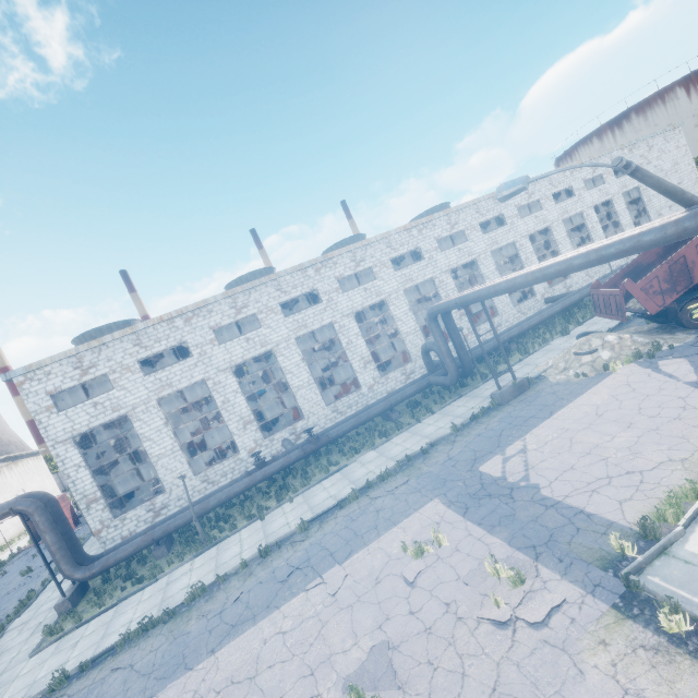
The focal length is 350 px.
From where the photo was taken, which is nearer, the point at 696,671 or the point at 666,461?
the point at 696,671

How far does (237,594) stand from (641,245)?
49.2ft

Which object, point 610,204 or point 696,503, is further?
point 610,204

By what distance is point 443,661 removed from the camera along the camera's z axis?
6.32m

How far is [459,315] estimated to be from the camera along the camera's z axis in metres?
27.6

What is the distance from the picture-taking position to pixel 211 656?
8.95 meters

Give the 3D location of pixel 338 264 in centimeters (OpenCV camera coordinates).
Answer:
(-74, -600, 2477)

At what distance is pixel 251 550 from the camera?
43.5 feet

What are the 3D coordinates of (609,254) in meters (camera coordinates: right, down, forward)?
(7.07, -2.56, 9.48)

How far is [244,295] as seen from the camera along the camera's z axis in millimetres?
22562

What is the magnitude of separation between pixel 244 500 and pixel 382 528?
10.1m

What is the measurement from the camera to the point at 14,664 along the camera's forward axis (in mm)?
12773

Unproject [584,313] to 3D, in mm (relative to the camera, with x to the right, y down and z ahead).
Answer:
(15773, -2379, 23422)

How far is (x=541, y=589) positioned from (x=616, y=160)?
935cm

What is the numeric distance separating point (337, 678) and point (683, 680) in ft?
18.4

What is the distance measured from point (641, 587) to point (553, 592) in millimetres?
1419

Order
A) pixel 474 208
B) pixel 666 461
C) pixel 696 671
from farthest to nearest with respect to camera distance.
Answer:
pixel 474 208 → pixel 666 461 → pixel 696 671

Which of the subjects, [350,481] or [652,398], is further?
[350,481]

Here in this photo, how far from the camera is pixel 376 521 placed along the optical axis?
11.4 m

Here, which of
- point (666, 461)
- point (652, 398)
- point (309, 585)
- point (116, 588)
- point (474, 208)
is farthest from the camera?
point (474, 208)

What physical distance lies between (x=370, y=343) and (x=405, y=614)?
124 ft

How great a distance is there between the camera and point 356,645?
7.42 meters

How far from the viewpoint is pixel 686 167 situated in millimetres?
38469
